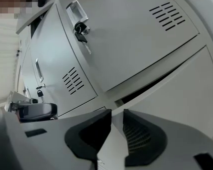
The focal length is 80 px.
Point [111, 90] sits 176 mm from the camera.
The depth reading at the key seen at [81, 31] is 126 mm.
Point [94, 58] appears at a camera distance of 152 mm.
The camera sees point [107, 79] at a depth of 153 mm.
